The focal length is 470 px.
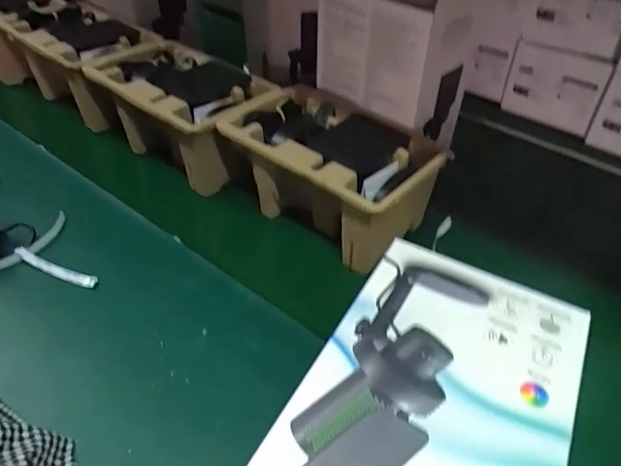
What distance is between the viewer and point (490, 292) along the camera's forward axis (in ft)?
1.091

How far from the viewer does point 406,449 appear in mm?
248

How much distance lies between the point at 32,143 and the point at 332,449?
648 millimetres

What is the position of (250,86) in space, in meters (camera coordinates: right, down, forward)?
(-0.080, -0.199, 0.646)

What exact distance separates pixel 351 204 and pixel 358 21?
24.9 centimetres

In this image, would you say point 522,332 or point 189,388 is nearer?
point 522,332

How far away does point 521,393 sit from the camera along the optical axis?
0.896 feet

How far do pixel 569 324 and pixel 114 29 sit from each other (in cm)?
74.9

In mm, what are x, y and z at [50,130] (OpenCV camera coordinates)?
(-469, -186, 887)

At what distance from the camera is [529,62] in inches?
31.00

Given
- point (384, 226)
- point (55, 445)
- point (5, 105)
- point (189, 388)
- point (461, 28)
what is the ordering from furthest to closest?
point (5, 105) > point (461, 28) > point (384, 226) > point (189, 388) > point (55, 445)

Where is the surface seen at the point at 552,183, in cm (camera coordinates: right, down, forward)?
(39.3, -8.0, 74.4)

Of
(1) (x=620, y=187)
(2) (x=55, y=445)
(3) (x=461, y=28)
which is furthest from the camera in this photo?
(1) (x=620, y=187)

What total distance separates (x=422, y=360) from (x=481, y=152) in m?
0.576

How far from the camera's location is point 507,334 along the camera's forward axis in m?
0.306

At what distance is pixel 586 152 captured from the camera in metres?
0.771

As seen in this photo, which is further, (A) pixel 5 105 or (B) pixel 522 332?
(A) pixel 5 105

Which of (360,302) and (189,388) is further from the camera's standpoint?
(189,388)

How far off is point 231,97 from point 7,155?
13.67 inches

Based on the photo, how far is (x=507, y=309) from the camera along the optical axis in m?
0.321

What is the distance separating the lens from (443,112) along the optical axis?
600 millimetres

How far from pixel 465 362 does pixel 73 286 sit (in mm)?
394

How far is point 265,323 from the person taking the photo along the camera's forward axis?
43.7 centimetres
